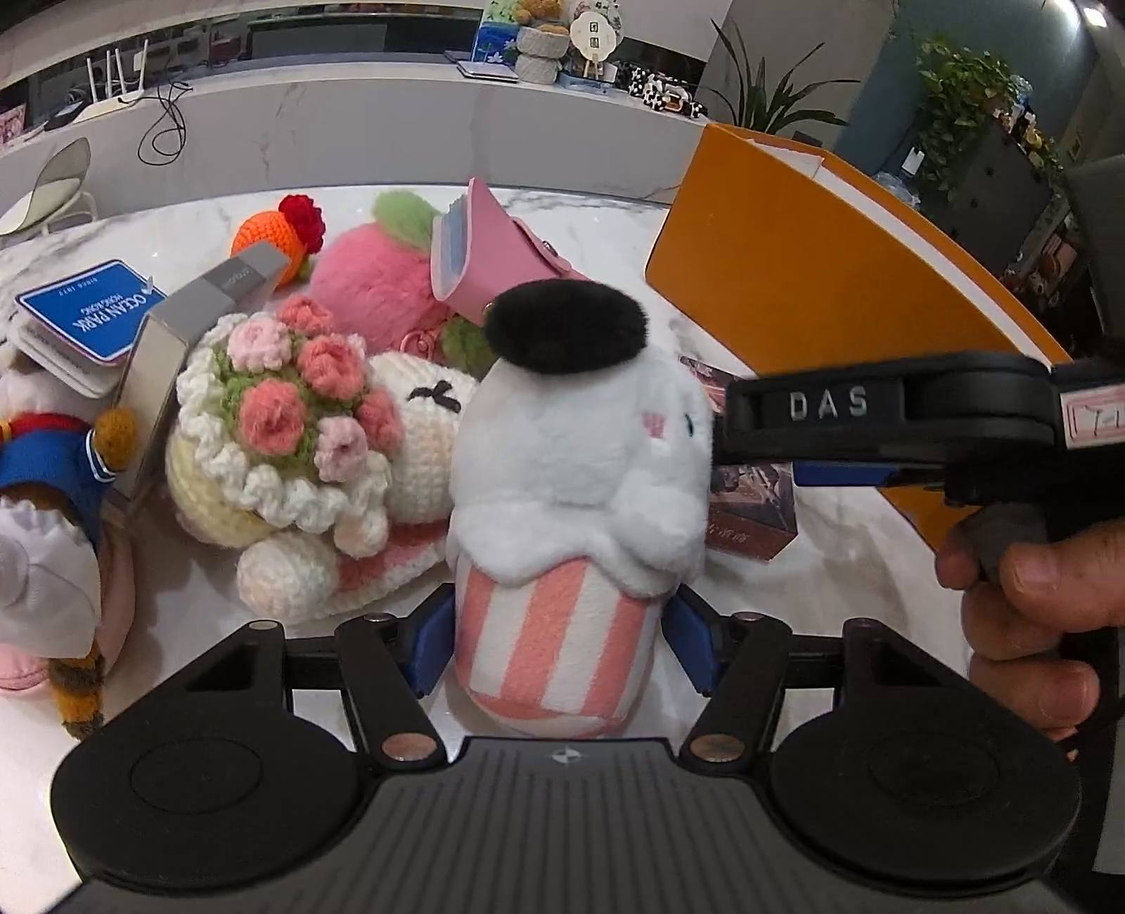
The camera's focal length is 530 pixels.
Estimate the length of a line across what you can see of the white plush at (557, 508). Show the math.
Actual span ~ 5.7 cm
Opposite edges: (452, 500), (707, 520)
Apparent span = sqrt((707 - 452)**2 + (520 - 500)**2) = 256 px
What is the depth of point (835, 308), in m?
0.237
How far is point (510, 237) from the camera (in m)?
0.202
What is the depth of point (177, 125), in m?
0.769
